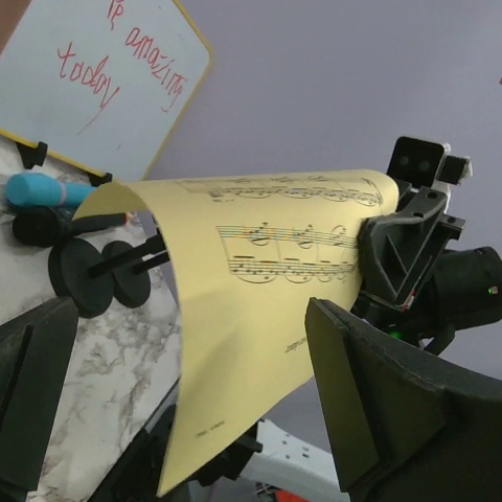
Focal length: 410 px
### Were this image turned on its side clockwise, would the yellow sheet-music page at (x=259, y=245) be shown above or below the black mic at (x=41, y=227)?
below

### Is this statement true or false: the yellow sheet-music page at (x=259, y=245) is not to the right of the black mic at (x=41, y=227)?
false

